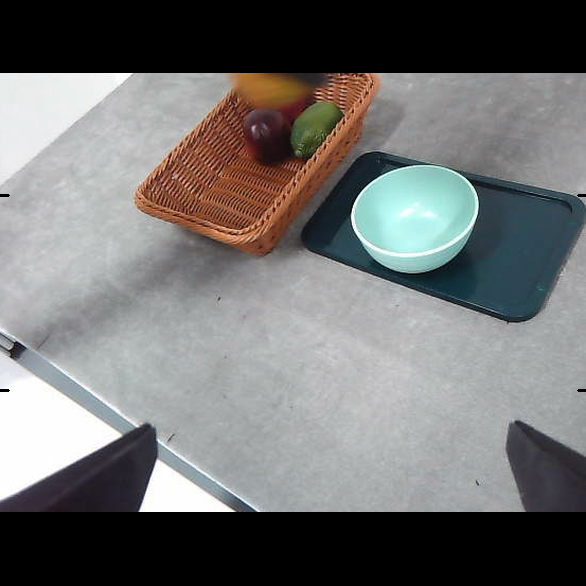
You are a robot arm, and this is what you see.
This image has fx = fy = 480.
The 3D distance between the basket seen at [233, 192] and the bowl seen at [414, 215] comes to 23.6 centimetres.
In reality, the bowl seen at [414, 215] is 12.1 centimetres wide.
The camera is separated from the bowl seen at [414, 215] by 50.8 centimetres.
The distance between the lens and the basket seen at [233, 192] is 60.1 centimetres.
